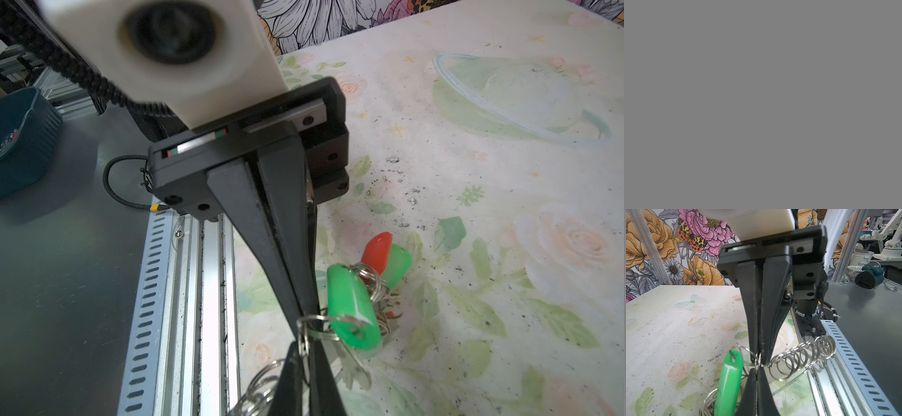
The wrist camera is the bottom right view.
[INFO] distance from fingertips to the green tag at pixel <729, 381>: 0.9 in
